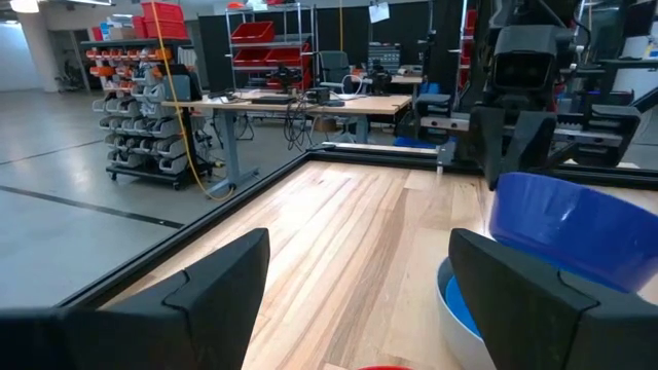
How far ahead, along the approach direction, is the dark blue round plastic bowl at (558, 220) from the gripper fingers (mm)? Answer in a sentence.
Along where the gripper points, the separation between its tips and the dark blue round plastic bowl at (558, 220) is 94 millimeters.
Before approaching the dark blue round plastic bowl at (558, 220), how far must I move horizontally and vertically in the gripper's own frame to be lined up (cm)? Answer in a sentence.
The in-plane displacement from the gripper axis to the dark blue round plastic bowl at (558, 220) amounts to 13.3 centimeters to the right and 3.5 centimeters down.
